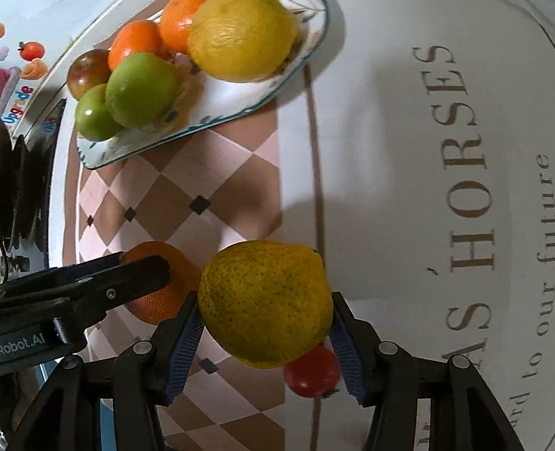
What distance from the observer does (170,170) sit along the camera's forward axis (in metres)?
0.189

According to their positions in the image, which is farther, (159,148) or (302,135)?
(159,148)

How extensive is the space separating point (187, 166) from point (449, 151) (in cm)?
17.4

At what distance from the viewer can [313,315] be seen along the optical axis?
86mm

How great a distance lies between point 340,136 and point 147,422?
15.4 cm

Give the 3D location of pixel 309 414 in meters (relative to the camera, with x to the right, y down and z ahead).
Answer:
(0.023, 0.125, 0.140)

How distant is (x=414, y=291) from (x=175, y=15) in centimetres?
23.4

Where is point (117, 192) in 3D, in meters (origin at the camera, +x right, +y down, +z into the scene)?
(-0.154, -0.033, 0.217)

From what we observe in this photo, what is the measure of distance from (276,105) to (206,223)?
0.302ft

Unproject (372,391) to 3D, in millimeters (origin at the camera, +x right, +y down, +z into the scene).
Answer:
(28, 47, 60)

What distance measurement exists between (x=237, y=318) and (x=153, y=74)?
16.5cm

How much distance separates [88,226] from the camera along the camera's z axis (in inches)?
9.38

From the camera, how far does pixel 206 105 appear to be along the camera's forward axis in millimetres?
168

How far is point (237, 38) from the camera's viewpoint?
105mm

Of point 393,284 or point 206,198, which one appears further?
point 206,198

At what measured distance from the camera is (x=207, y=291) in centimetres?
9.2

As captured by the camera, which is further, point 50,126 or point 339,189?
point 50,126

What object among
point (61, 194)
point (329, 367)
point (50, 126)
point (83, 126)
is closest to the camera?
point (329, 367)

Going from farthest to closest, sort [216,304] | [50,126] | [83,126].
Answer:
[50,126]
[83,126]
[216,304]

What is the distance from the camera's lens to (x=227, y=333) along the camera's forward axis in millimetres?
86

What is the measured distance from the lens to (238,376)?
6.31 inches

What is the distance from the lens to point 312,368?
0.120m
